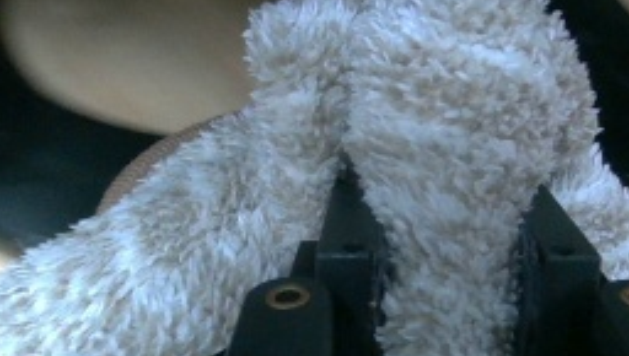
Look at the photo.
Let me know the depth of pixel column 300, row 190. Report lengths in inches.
3.8

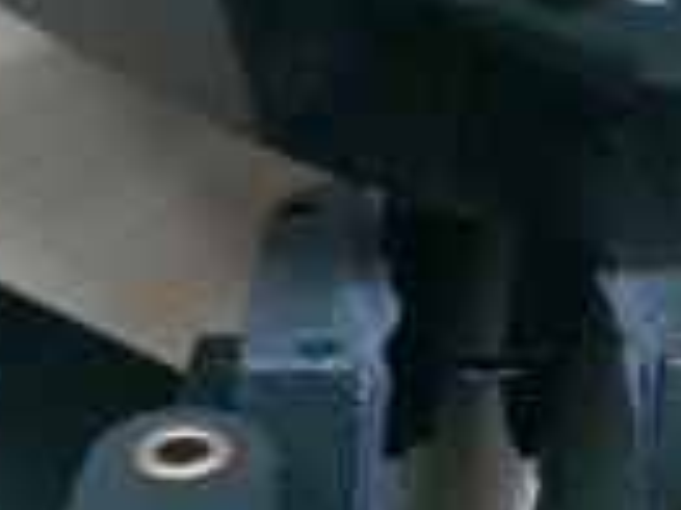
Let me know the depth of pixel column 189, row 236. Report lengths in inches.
8.4

